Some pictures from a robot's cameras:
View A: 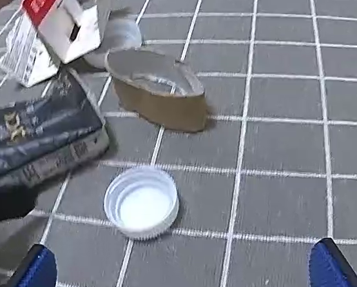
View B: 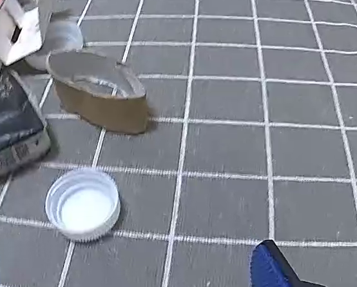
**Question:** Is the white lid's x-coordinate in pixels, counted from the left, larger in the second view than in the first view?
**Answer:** No

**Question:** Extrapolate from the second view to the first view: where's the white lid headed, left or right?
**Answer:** Right

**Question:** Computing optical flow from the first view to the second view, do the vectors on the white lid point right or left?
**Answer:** Left

